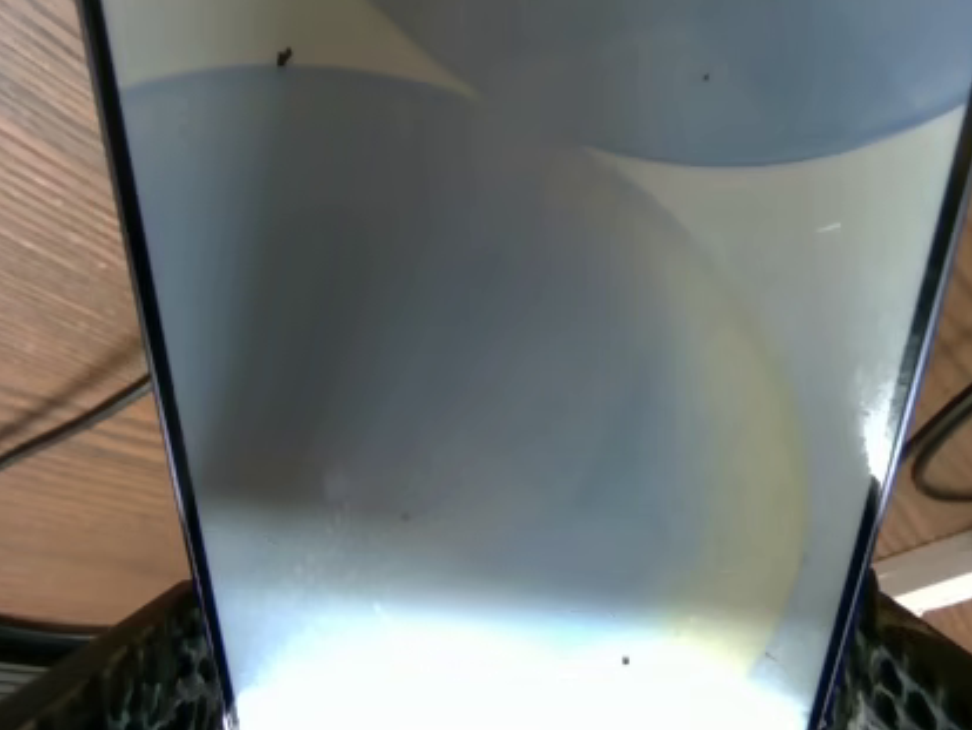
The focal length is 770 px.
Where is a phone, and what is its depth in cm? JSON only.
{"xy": [543, 174], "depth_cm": 6.6}
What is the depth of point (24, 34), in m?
0.14
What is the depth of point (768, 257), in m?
0.07
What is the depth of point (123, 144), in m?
0.07
